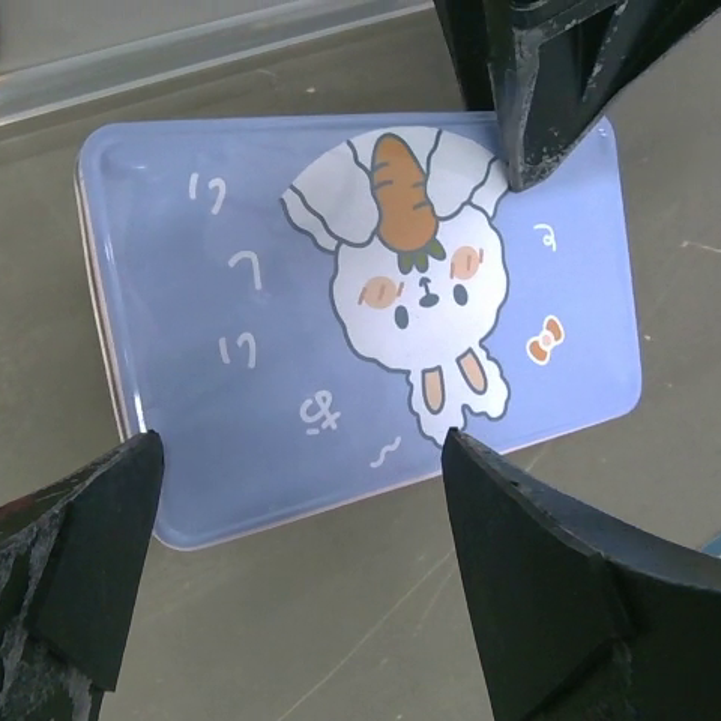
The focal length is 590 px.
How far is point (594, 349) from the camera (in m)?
0.214
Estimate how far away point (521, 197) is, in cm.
20.2
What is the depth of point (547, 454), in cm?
27.7
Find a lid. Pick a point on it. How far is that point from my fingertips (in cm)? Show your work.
Where the fingertips would meet: pixel (302, 445), depth ≈ 14.9 cm
Lid: pixel (328, 292), depth ≈ 17.9 cm
Ahead = object depth - fingertip depth = 17.9 - 14.9 = 3.0 cm
Right of the fingertips ≈ 0.7 cm
Down from the fingertips ≈ -4.2 cm
Straight-line distance = √(ahead² + right² + down²) = √(3.0² + 0.7² + (-4.2)²) = 5.2 cm
